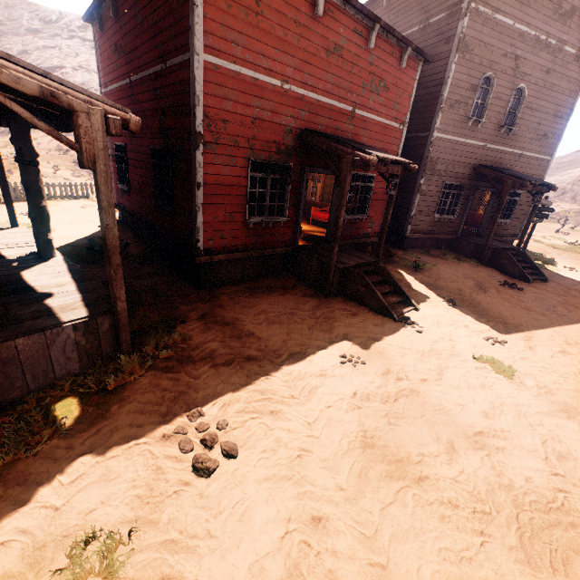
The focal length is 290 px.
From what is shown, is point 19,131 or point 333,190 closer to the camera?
point 19,131

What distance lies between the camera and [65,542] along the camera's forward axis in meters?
2.59

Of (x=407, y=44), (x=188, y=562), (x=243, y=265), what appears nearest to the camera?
(x=188, y=562)

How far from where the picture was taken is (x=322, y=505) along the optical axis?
3.06m

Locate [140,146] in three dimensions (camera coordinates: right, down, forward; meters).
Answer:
(-4.44, -4.28, 8.63)

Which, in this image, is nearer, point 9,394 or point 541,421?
point 9,394

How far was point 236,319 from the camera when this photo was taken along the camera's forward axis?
6406 millimetres

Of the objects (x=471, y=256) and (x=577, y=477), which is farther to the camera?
(x=471, y=256)

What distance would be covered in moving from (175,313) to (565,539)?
6.61 metres

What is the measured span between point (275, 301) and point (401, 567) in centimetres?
549

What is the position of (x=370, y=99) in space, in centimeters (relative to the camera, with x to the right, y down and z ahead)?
(246, -584, 888)

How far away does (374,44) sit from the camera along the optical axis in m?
8.24

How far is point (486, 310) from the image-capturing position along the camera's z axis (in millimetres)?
8492

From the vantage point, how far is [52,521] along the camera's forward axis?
107 inches

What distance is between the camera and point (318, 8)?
665cm

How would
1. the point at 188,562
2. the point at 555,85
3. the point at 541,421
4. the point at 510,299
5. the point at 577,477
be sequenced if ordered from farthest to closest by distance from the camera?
the point at 555,85 → the point at 510,299 → the point at 541,421 → the point at 577,477 → the point at 188,562

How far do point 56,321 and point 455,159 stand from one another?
14.6m

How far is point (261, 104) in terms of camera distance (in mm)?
6695

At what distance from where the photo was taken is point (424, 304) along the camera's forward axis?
27.3 ft

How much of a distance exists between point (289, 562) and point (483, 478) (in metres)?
2.56

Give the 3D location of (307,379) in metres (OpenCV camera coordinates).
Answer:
(0.29, 1.48, 4.82)

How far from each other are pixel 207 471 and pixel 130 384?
193cm

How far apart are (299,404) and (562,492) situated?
331 cm
